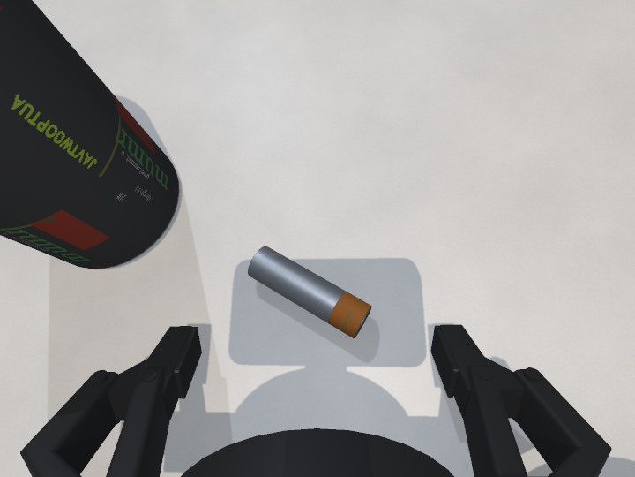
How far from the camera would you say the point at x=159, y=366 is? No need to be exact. Roughly 127 mm.
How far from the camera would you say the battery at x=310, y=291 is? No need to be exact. Roughly 151 mm.
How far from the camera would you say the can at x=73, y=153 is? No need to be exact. Roughly 120 mm.
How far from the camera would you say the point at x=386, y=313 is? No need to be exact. Roughly 159 mm.
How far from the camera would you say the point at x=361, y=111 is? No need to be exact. Roughly 193 mm.
